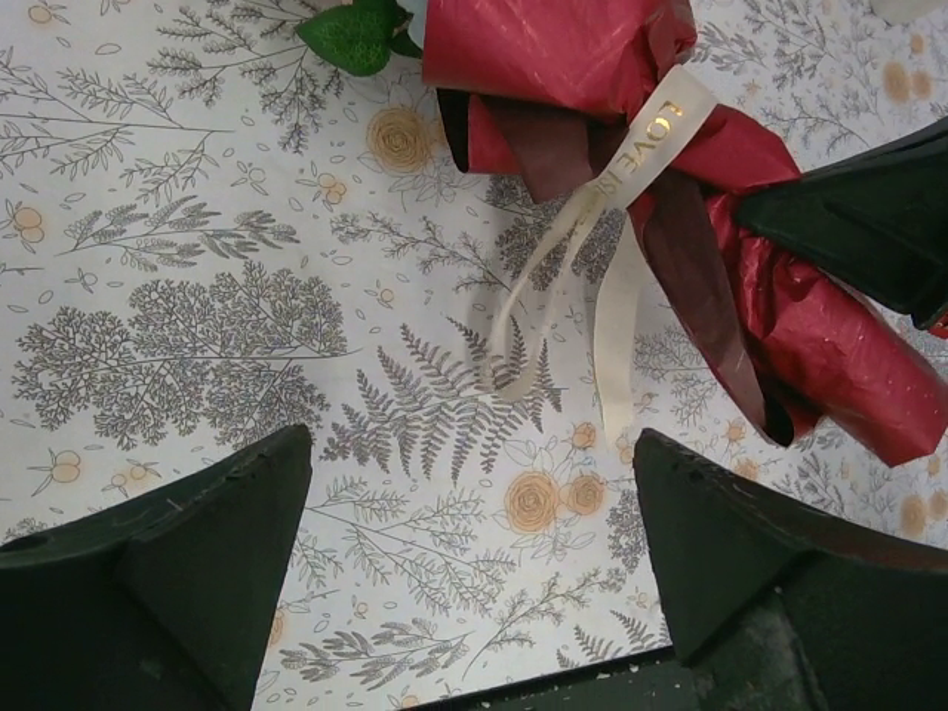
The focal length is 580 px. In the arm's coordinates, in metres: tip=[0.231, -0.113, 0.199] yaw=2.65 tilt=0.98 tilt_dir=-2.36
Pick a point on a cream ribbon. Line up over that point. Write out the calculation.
Cream ribbon: pixel (673, 114)
Going straight down, the gripper lands at: (334, 408)
Error right in the image ≈ 0.100 m
Error up in the image ≈ 0.120 m
Image right, in the arm's axes = (cos(yaw), sin(yaw)) = (cos(2.65), sin(2.65)) = (-0.882, 0.472)
Image up, in the arm's axes = (-sin(yaw), cos(yaw)) = (-0.472, -0.882)
Move = error right * image right + error up * image up = 0.100 * (-0.882, 0.472) + 0.120 * (-0.472, -0.882) = (-0.145, -0.059) m
New position = tip + move = (0.231, -0.113) + (-0.145, -0.059) = (0.086, -0.172) m
Distance to move = sqrt((-0.145)^2 + (-0.059)^2) = 0.157 m
Lined up to begin with (within 0.02 m)? 0.157 >= 0.02, so no
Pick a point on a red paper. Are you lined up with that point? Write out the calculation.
Red paper: pixel (590, 58)
Going straight down, the gripper lands at: (334, 408)
Error right in the image ≈ 0.057 m
Error up in the image ≈ 0.129 m
Image right, in the arm's axes = (cos(yaw), sin(yaw)) = (cos(2.65), sin(2.65)) = (-0.882, 0.472)
Image up, in the arm's axes = (-sin(yaw), cos(yaw)) = (-0.472, -0.882)
Move = error right * image right + error up * image up = 0.057 * (-0.882, 0.472) + 0.129 * (-0.472, -0.882) = (-0.111, -0.087) m
New position = tip + move = (0.231, -0.113) + (-0.111, -0.087) = (0.120, -0.200) m
Distance to move = sqrt((-0.111)^2 + (-0.087)^2) = 0.141 m
Lined up (within 0.02 m)? 0.141 >= 0.02, so no
